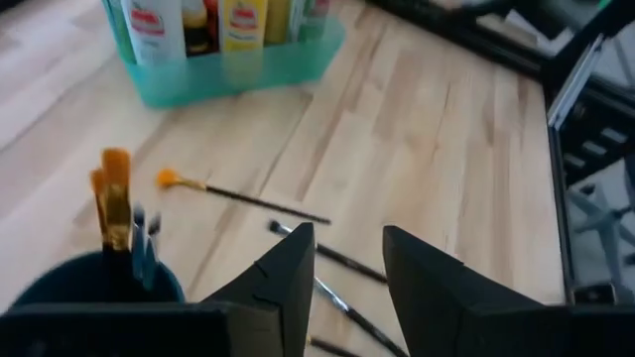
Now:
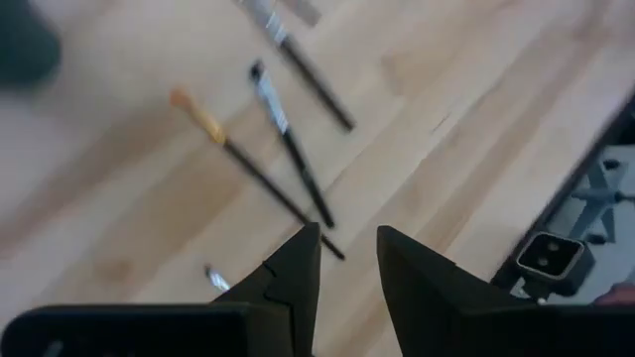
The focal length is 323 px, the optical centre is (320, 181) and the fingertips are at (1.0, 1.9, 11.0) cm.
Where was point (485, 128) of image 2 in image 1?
[477, 227]
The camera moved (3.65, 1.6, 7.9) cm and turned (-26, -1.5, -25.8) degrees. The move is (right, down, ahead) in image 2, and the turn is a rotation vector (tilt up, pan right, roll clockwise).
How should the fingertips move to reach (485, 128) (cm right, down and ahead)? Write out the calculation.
In image 1: (477, 227)
Lens distortion: small, but there's too little parallax to triangulate reliably
Depth ≈ 29.9 cm
Right of the camera ≈ 15.5 cm
Down from the camera ≈ -5.0 cm
From the fingertips = (right, down, depth) - fingertips = (15.5, -5.0, 29.9) - (1.0, 1.9, 11.0) = (14.5, -6.9, 18.9) cm
Between the fingers? no
